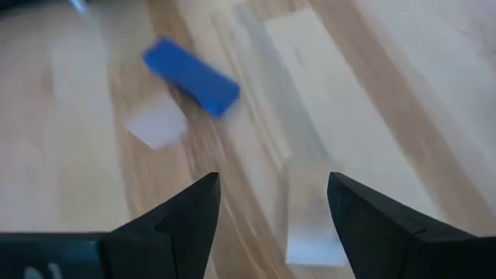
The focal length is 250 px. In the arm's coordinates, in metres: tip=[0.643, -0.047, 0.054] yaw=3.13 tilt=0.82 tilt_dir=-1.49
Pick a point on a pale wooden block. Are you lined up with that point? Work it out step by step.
Pale wooden block: at (311, 217)
Where the gripper would land if lowered vertically: (274, 210)
Offset right in the picture: about 0.024 m
Offset up in the picture: about -0.005 m
Picture right, in the arm's axes = (cos(yaw), sin(yaw)) = (cos(3.13), sin(3.13)) = (-1.000, 0.012)
Picture up, in the arm's axes = (-sin(yaw), cos(yaw)) = (-0.012, -1.000)
Move = offset right * picture right + offset up * picture up = 0.024 * (-1.000, 0.012) + (-0.005) * (-0.012, -1.000) = (-0.024, 0.005) m
Goal = tip + move = (0.643, -0.047) + (-0.024, 0.005) = (0.619, -0.042) m
Length of the move = sqrt((-0.024)^2 + 0.005^2) = 0.025 m
Lined up (within 0.02 m)? 0.025 >= 0.02, so no
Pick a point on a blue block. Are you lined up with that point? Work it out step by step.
Blue block: at (191, 76)
Where the gripper would land if lowered vertically: (274, 210)
Offset right in the picture: about -0.059 m
Offset up in the picture: about 0.096 m
Picture right, in the arm's axes = (cos(yaw), sin(yaw)) = (cos(3.13), sin(3.13)) = (-1.000, 0.012)
Picture up, in the arm's axes = (-sin(yaw), cos(yaw)) = (-0.012, -1.000)
Move = offset right * picture right + offset up * picture up = -0.059 * (-1.000, 0.012) + 0.096 * (-0.012, -1.000) = (0.058, -0.097) m
Goal = tip + move = (0.643, -0.047) + (0.058, -0.097) = (0.701, -0.144) m
Length of the move = sqrt(0.058^2 + (-0.097)^2) = 0.113 m
Lined up (within 0.02 m)? 0.113 >= 0.02, so no
